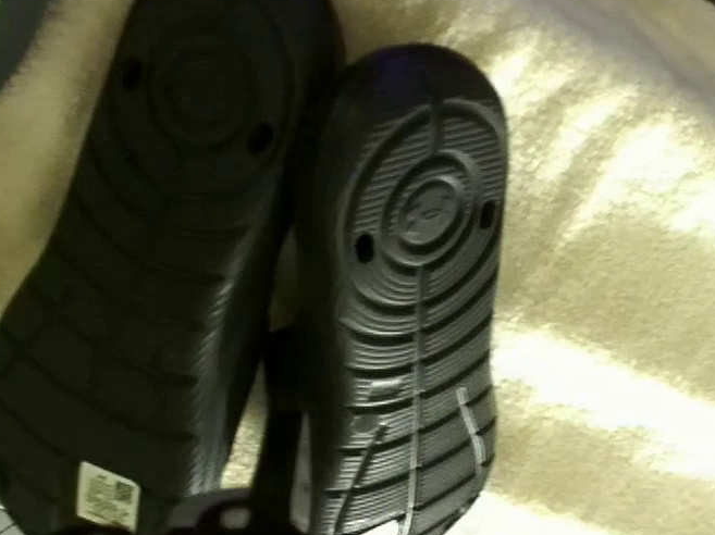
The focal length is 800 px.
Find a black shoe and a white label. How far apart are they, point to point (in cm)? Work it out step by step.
Black shoe: at (119, 364), depth: about 31.3 cm
White label: at (109, 495), depth: about 32.5 cm
Gap in the image plane: about 5.4 cm
Depth gap = 32.5 - 31.3 = 1.2 cm
Straight-line distance = sqrt(gap in the image plane^2 + depth gap^2) = sqrt(5.4^2 + 1.2^2) = 5.5 cm
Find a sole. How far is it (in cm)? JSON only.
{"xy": [404, 149], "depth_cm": 26.1}
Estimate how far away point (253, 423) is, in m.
0.404
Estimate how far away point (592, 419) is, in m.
0.427
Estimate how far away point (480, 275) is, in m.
0.316
